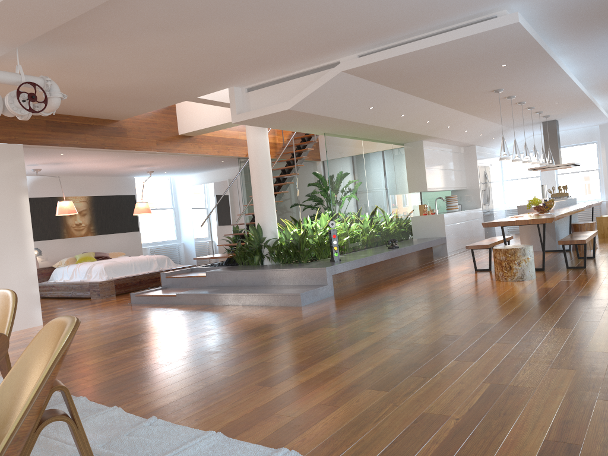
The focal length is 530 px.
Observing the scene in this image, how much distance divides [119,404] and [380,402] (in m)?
1.59

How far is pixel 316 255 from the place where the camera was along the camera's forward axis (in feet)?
26.3

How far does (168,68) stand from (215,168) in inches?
270

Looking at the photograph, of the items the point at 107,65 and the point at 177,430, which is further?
the point at 107,65

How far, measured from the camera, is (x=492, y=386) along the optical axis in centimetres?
286

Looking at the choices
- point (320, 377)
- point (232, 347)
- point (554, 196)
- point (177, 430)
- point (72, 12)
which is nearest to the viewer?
point (177, 430)

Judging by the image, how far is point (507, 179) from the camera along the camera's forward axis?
1436 cm

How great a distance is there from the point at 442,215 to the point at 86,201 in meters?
7.36

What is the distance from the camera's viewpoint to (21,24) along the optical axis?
3838mm

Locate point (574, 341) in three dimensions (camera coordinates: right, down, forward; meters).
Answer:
(1.82, 0.77, 3.55)

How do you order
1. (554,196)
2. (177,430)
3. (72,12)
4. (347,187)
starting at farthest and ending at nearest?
(554,196) → (347,187) → (72,12) → (177,430)

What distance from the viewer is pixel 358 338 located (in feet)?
13.9

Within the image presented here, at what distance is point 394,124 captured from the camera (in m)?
8.15

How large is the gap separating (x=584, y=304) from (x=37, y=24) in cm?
501

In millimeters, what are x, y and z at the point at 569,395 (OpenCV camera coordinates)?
(1321, 836, 2624)

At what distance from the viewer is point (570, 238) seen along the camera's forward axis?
274 inches

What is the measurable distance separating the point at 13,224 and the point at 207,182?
6.52 meters

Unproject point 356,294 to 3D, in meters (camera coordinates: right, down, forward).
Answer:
(0.65, 0.82, 6.49)

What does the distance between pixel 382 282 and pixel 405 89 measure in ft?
8.56

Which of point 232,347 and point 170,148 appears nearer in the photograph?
point 232,347

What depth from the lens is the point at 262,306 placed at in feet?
20.7

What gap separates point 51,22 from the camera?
3.87m

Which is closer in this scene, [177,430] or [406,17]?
[177,430]
